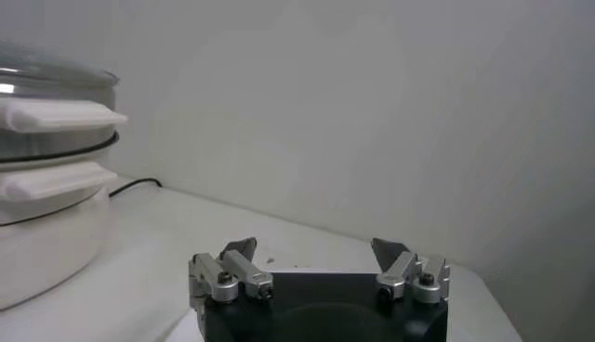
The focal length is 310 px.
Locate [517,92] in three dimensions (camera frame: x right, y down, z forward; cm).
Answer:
(32.4, -12.0, 45.2)

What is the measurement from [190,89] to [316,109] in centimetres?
25.2

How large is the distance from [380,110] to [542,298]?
1.373ft

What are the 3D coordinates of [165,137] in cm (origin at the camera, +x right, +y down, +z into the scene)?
(-27.8, -7.2, 62.0)

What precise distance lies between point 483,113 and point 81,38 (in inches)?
30.47

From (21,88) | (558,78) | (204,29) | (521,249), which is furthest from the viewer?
(204,29)

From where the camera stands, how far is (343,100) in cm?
51.8

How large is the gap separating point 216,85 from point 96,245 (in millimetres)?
339

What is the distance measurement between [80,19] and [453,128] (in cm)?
74.3

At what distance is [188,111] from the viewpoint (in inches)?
23.43

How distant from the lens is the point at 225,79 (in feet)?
1.855

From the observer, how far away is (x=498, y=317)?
0.414 metres

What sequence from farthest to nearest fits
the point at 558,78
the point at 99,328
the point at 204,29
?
the point at 204,29 → the point at 558,78 → the point at 99,328

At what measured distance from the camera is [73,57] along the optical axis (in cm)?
63.3

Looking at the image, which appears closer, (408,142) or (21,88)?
(21,88)

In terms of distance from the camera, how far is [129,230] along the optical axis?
0.461 m

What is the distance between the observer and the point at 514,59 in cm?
44.4

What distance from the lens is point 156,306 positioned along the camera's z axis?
1.078ft

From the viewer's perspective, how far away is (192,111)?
0.593 m

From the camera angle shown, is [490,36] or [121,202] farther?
[121,202]

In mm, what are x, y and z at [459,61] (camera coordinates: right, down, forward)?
(243, -169, 462)

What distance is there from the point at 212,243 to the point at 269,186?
164mm

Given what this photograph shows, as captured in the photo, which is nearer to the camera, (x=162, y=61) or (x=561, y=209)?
(x=561, y=209)
